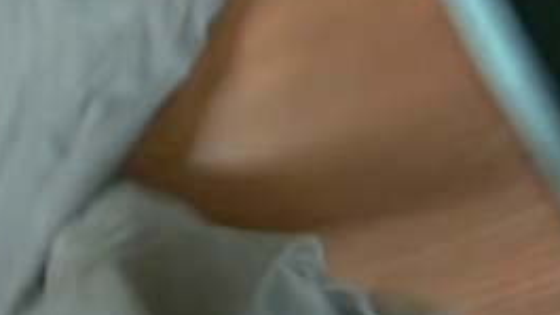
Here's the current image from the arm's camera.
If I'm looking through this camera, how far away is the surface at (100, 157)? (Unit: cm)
42.4 centimetres
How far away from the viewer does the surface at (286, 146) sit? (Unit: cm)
40.4 centimetres
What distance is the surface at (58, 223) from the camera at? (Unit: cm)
43.0 centimetres
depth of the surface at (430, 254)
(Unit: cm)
38.4 centimetres
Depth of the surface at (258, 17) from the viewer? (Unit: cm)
40.6 centimetres
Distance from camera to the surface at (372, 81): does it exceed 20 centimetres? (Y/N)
Y
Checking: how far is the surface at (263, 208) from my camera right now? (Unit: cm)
40.8 centimetres
